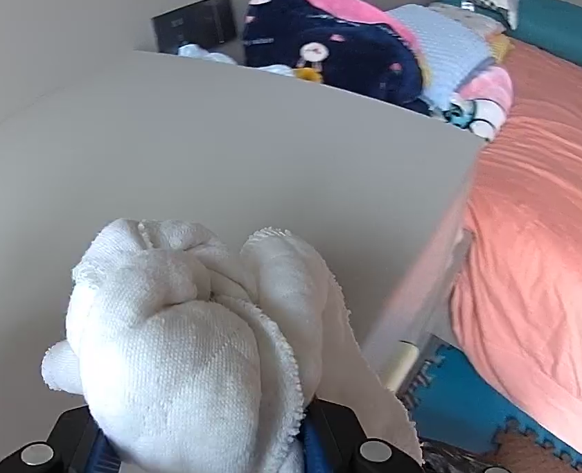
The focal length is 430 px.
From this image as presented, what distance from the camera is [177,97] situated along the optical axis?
421mm

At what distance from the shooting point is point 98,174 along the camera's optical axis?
1.062ft

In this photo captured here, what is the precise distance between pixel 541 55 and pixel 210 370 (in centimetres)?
180.0

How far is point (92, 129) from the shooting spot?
1.262 feet

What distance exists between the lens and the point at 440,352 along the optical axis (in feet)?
3.398

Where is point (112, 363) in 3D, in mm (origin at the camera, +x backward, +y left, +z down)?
(-79, 36, 26)

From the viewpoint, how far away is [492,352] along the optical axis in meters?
0.809

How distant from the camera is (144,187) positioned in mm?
308

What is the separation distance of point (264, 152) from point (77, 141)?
0.188 m

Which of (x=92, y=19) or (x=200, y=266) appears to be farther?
(x=92, y=19)

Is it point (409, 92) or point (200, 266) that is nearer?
point (200, 266)

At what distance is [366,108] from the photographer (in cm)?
38.6

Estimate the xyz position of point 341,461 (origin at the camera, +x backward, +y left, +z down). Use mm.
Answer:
(-78, -12, 45)

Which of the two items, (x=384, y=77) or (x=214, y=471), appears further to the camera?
(x=384, y=77)

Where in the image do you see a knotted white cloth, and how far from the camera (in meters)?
[196, 347], 0.085 meters

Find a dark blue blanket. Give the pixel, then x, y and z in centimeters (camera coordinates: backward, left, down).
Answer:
[330,55], at (-58.2, -6.5, -26.3)

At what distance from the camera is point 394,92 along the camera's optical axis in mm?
568

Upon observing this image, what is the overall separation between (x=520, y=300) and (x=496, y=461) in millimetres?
407

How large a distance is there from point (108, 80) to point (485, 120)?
732 mm
